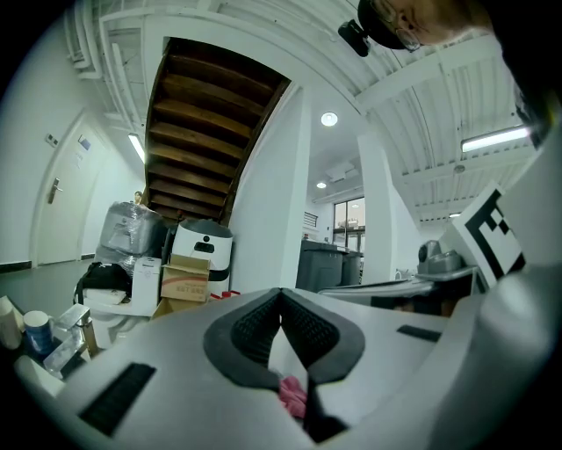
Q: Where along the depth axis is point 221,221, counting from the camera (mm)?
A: 2163 mm
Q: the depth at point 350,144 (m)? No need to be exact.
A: 4.25 m
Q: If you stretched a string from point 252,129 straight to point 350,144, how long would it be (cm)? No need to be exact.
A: 463 cm
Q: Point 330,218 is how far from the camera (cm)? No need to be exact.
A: 688 cm
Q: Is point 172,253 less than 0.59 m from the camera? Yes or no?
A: No
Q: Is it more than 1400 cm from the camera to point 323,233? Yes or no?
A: No
